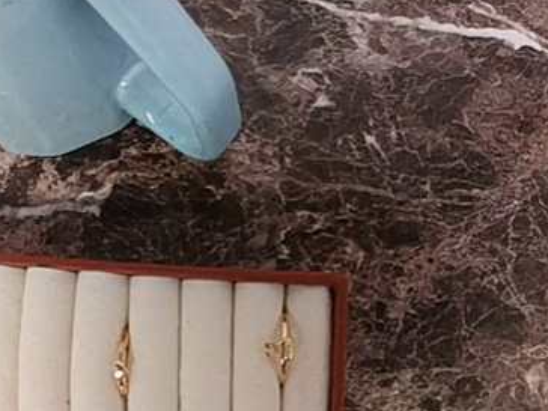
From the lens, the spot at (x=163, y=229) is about 0.16 m away.
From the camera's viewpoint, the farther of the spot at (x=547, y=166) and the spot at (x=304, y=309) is the spot at (x=547, y=166).
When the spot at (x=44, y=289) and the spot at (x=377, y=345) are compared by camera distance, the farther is the spot at (x=377, y=345).
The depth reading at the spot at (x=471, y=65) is 0.19 m.
